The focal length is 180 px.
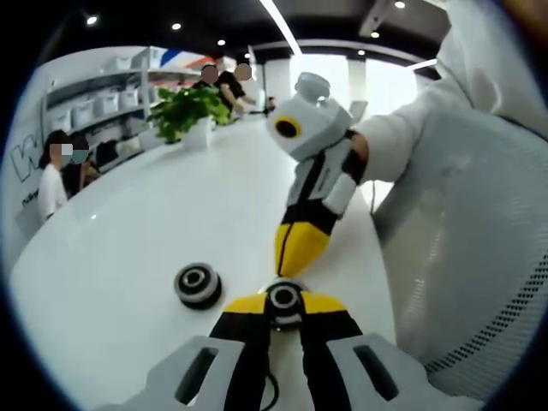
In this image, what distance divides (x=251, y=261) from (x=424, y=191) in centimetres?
21.4

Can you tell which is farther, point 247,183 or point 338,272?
point 247,183

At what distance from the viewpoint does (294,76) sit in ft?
13.033

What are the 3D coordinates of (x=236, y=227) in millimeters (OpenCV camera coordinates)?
(-54, 23, 226)

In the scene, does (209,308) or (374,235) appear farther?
(374,235)

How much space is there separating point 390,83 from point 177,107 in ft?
17.021

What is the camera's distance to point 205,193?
316mm

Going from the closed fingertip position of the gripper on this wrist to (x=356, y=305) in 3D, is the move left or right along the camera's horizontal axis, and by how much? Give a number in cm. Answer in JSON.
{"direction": "right", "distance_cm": 6.1}

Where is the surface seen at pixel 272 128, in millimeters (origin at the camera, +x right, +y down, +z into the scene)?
(-7, -81, 171)

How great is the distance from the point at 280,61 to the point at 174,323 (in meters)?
5.578

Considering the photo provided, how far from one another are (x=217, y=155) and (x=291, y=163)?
27.7cm

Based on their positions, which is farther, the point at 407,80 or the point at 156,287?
the point at 407,80

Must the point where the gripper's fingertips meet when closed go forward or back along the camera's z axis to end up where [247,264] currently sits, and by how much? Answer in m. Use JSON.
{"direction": "forward", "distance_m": 0.058}

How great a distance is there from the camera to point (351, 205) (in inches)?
10.11

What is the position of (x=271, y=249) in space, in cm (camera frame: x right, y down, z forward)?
(-0.9, 4.3, 19.1)

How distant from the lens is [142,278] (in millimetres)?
149

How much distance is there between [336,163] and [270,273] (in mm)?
117

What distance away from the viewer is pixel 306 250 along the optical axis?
138 millimetres

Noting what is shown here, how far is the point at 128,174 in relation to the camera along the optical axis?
0.533 metres

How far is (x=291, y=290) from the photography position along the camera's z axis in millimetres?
123

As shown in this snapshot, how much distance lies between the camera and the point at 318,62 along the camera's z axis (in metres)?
3.590

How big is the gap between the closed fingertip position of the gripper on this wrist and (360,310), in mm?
68

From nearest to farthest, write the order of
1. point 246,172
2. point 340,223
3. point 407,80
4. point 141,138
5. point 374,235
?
1. point 374,235
2. point 340,223
3. point 246,172
4. point 141,138
5. point 407,80

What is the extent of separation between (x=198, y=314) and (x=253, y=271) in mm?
68

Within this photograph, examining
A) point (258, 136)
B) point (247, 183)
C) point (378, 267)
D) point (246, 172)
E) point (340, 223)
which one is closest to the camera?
point (378, 267)

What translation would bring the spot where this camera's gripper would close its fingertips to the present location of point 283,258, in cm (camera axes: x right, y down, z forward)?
(0.0, -1.9, 2.8)

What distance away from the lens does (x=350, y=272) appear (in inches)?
6.19
